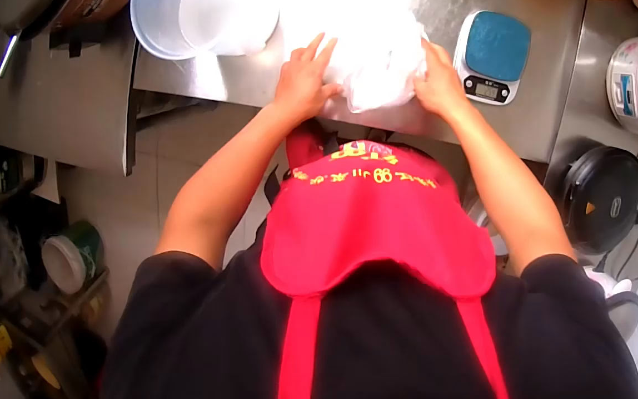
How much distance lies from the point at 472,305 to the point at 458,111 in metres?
0.350

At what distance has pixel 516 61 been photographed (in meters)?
0.563

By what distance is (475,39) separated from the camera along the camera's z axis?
560 mm

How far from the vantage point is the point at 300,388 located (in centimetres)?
18.3

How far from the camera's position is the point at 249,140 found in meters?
0.464

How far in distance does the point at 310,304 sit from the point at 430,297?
0.089 m

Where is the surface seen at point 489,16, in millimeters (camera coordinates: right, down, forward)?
(321, -369, 547)

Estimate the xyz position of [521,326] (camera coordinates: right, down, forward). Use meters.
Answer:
(0.141, 0.098, 0.205)

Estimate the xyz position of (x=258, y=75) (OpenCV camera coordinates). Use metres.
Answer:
(-0.136, -0.246, 0.665)

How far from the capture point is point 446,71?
0.501 m

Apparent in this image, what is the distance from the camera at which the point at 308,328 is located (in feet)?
0.717

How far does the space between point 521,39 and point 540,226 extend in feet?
1.424

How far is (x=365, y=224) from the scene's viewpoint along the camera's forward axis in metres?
0.310

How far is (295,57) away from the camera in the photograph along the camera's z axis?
541mm

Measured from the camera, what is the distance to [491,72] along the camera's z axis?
1.894 feet
